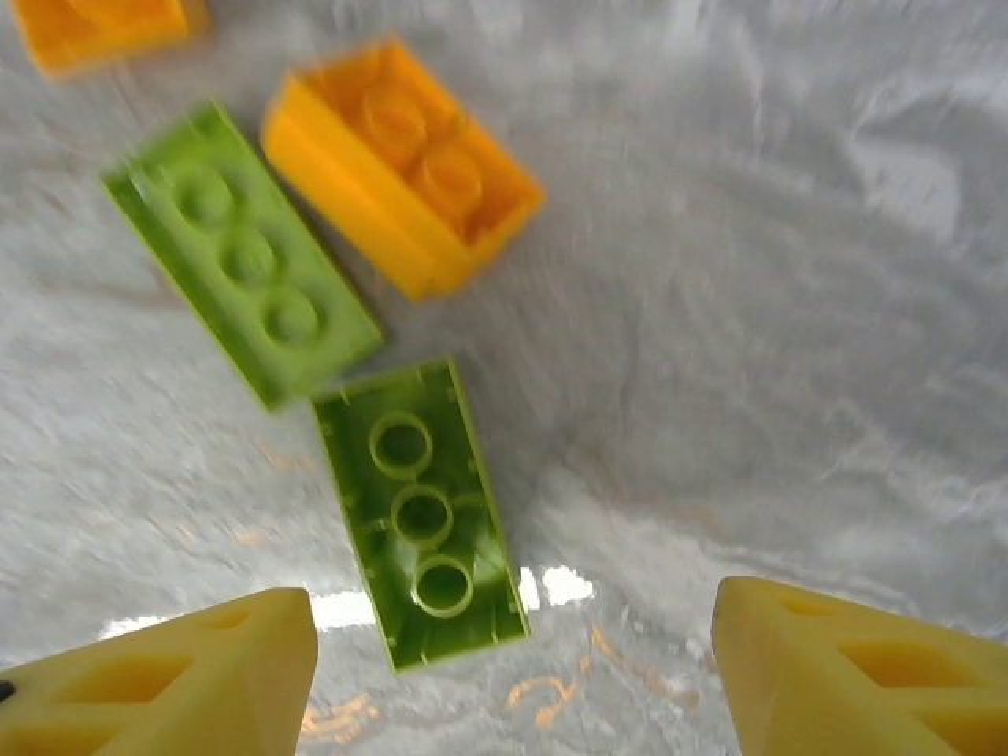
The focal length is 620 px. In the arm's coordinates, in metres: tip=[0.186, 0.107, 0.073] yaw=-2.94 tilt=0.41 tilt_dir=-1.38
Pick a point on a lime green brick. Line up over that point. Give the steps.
Lime green brick: at (418, 514)
Where the gripper would land: (510, 527)
Gap right in the picture: about -0.020 m
Gap up in the picture: about 0.005 m
Picture right, in the arm's axes = (cos(yaw), sin(yaw)) = (cos(-2.94), sin(-2.94)) = (-0.980, -0.200)
Picture up, in the arm's axes = (-sin(yaw), cos(yaw)) = (0.200, -0.980)
Move = gap right * picture right + gap up * picture up = -0.020 * (-0.980, -0.200) + 0.005 * (0.200, -0.980) = (0.021, -0.001) m
New position = tip + move = (0.186, 0.107) + (0.021, -0.001) = (0.207, 0.106) m
Length of the move = sqrt(0.021^2 + (-0.001)^2) = 0.021 m
Lined up before the move (within 0.02 m)? 0.021 >= 0.02, so no
